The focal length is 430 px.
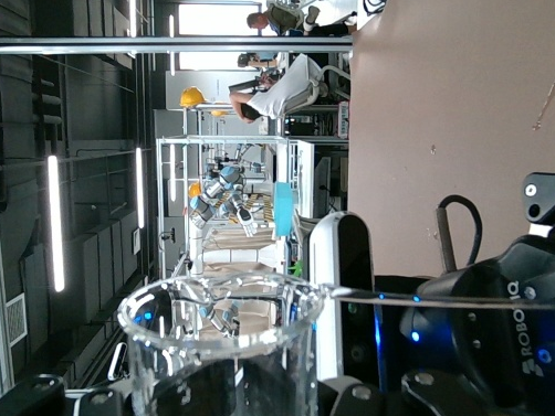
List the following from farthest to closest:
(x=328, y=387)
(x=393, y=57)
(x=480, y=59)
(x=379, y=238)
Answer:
(x=379, y=238)
(x=393, y=57)
(x=480, y=59)
(x=328, y=387)

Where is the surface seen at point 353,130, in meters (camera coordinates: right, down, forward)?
(0.233, -0.240, 1.319)

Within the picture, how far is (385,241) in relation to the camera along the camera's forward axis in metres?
1.019

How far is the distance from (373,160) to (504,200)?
590 mm

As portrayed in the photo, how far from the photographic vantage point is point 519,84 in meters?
0.496

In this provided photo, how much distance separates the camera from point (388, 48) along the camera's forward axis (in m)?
0.967

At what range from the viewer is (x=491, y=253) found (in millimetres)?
561

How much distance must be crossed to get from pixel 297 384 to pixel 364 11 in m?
1.230

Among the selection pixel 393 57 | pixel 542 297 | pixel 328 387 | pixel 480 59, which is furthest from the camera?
pixel 393 57

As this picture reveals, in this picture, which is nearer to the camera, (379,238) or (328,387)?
(328,387)

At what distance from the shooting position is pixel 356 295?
0.753 ft

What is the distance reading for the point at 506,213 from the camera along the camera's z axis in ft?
1.728

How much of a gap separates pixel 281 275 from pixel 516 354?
0.146 m

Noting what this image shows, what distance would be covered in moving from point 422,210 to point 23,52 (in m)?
1.207

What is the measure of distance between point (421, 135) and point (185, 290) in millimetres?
734

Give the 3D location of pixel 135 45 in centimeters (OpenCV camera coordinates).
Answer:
(-41.6, -47.5, 122.5)

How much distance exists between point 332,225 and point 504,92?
402 millimetres

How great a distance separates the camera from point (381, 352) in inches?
8.92

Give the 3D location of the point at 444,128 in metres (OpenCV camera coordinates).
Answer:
(0.271, -0.129, 0.691)

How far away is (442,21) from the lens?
688 mm

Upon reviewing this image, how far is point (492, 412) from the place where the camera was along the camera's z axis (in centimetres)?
21.3

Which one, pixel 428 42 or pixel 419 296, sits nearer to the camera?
pixel 419 296

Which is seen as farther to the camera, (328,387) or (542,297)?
(542,297)
